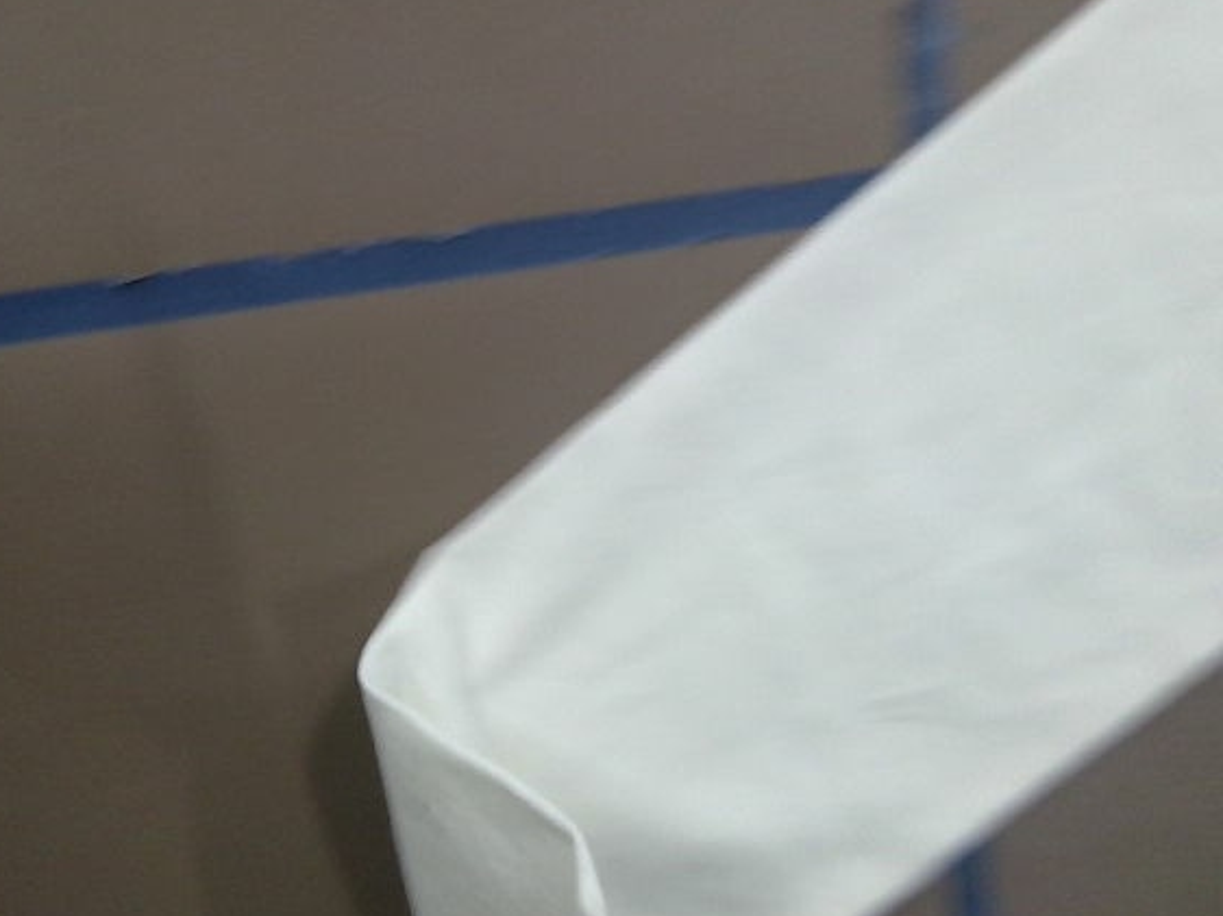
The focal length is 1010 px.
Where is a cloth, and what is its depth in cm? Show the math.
Position in the image: (878, 558)
Edge pixels: (697, 330), (1061, 777)
Size in pixels = √((1061 − 697)² + (777 − 330)²) = 576 px
True size ≈ 13.2 cm
Distance from the camera = focal length × true size / size in pixels = 1010 × 13.2 / 576 = 23.1 cm
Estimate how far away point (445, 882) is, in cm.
19.3
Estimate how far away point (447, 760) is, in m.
0.192
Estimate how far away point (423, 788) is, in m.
0.194
